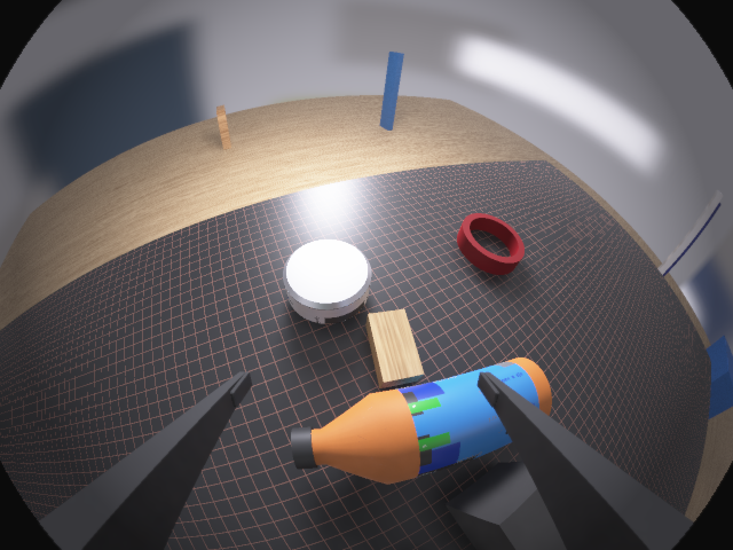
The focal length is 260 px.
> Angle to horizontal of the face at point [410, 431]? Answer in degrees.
approx. 1°
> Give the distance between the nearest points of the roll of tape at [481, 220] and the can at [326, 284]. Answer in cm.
approx. 13.6 cm
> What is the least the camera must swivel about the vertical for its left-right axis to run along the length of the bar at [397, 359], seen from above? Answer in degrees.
approx. 79°
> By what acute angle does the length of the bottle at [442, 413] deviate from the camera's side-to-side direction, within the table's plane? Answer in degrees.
approx. 10°
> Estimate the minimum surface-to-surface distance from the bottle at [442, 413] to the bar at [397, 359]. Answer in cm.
approx. 1.1 cm
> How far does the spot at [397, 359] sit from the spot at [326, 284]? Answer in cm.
approx. 8.9 cm
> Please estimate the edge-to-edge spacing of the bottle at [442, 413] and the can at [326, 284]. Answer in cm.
approx. 7.8 cm
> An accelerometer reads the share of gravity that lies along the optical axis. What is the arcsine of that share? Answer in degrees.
approx. 51°
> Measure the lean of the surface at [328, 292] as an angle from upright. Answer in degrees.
approx. 90°
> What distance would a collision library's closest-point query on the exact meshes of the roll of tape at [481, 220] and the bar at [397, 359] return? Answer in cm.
approx. 13.2 cm
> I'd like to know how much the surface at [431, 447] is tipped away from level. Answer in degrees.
approx. 22°
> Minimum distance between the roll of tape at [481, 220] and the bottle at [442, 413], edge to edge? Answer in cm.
approx. 13.2 cm
